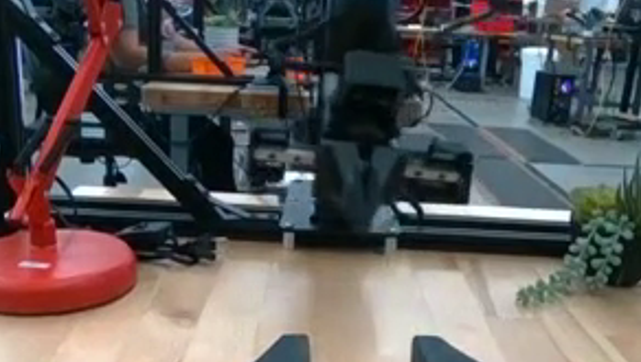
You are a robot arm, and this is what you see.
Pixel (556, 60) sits 177.6 in from the camera.
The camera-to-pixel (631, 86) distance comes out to 173.3 in.
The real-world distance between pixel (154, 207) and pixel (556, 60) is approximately 161.6 in.
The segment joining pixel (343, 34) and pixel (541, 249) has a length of 14.4 in.
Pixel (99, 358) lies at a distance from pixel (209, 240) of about 10.0 in.
